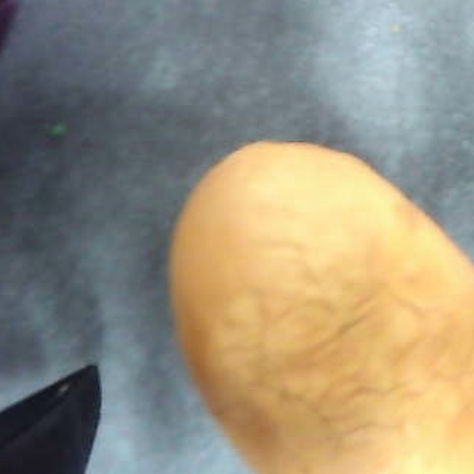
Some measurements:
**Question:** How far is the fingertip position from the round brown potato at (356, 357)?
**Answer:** I'd put it at 2.6 cm.

